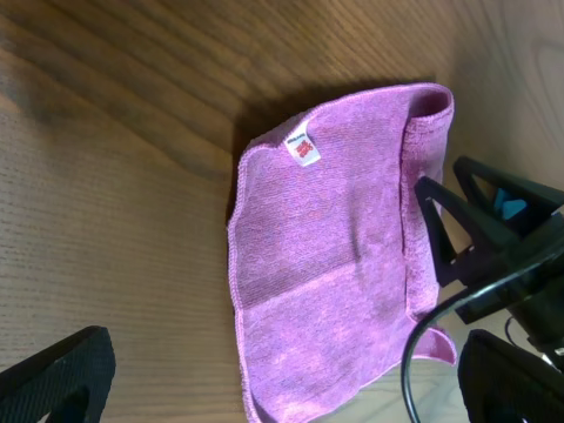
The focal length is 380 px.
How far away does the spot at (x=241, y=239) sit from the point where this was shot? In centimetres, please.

Somewhere near 24.5 cm.

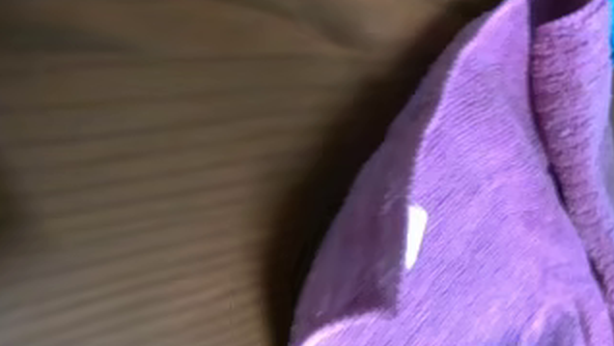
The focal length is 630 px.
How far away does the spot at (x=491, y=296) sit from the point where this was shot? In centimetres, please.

Somewhere near 23.4 cm.

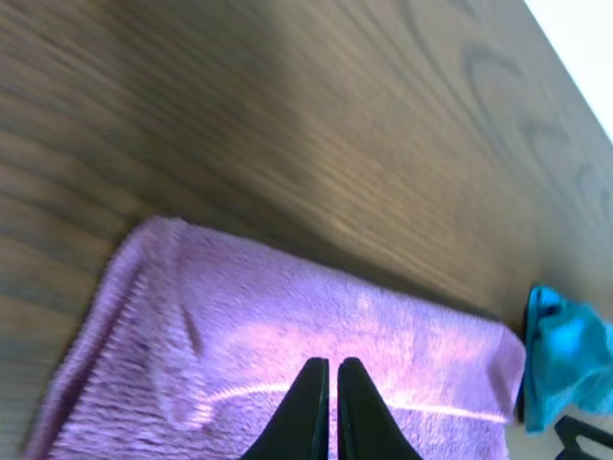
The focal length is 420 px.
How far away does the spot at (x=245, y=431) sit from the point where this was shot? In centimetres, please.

Somewhere near 18.9 cm.

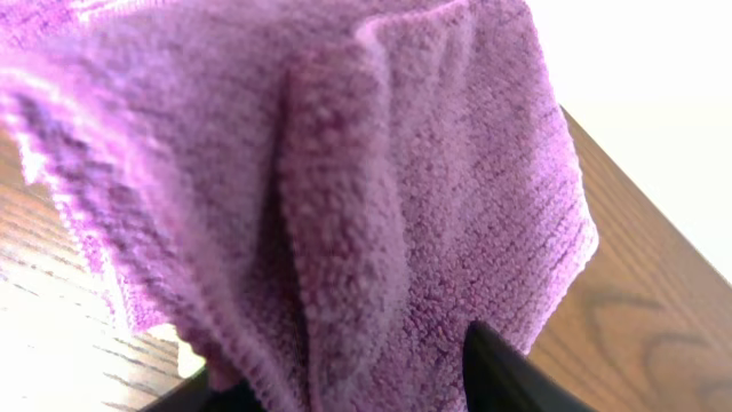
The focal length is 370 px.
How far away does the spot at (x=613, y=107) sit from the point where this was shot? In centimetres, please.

Somewhere near 28.1 cm.

